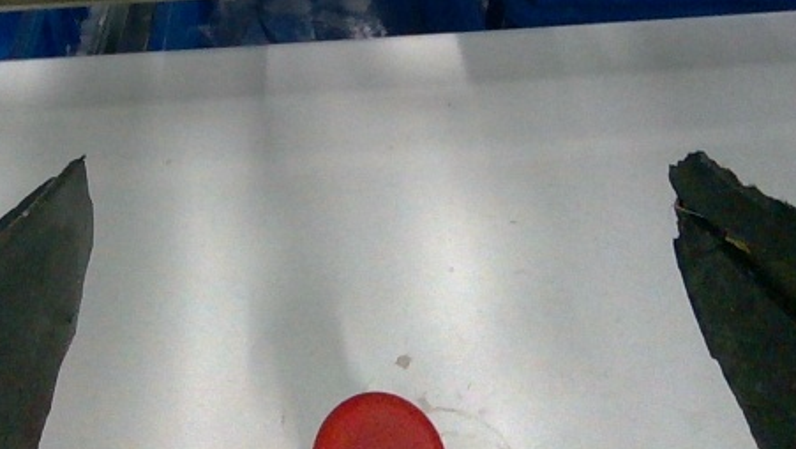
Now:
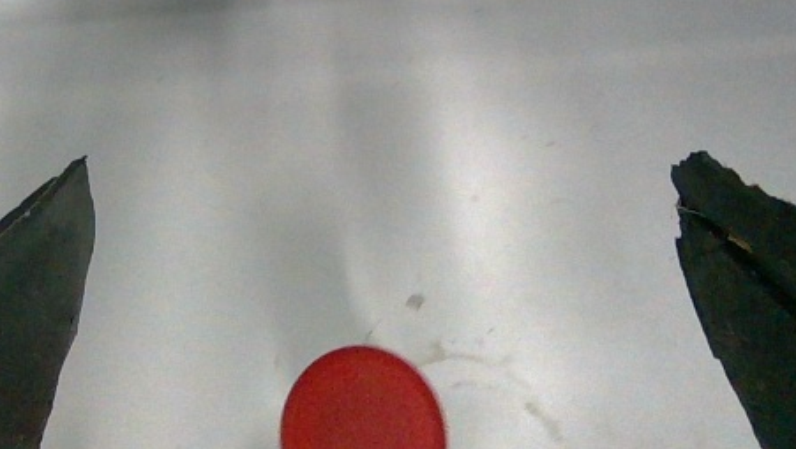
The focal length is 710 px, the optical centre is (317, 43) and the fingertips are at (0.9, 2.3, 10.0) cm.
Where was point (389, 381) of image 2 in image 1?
[401, 422]
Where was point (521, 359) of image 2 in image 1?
[495, 410]
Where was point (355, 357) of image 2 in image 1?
[370, 402]
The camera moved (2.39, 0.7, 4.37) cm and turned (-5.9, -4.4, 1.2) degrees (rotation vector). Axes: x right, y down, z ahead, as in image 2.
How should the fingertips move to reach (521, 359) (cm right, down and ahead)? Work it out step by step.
Match in image 1: (495, 410)
Lens distortion: small, but the parallax is too slight for a reliable depth
Depth ≈ 23.5 cm
Right of the camera = (x - centre x) · depth / focal length = (521 - 317) · 23.5 / 710 = 6.8 cm
Down from the camera = (y - centre y) · depth / focal length = (359 - 43) · 23.5 / 710 = 10.5 cm
Offset = (right, down, depth) - fingertips = (6.8, 10.5, 23.5) - (0.9, 2.3, 10.0) = (5.9, 8.2, 13.5) cm
Between the fingers? no
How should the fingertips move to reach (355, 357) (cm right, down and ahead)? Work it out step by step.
Match in image 1: (370, 402)
Lens distortion: small
Without the rotation = (370, 402) rotated by (5.9, 4.4, -1.2) degrees = (428, 315)
Parallax in x = 428 - 355 = 73 px
Pixels from centre = 428 - 317 = 111 px
Depth = (focal length · move right - pixels from centre · move ahead) / parallax = (710 · 2.39 - 111 · 4.37) / 73 = (1696.9 - 485.07) / 73 = 1211.83 / 73 = 16.6 cm
Right of the camera = (x - centre x) · depth / focal length = (355 - 317) · 16.6 / 710 = 0.9 cm
Down from the camera = (y - centre y) · depth / focal length = (357 - 43) · 16.6 / 710 = 7.3 cm
Offset = (right, down, depth) - fingertips = (0.9, 7.3, 16.6) - (0.9, 2.3, 10.0) = (0.0, 5.0, 6.6) cm
Between the fingers? no
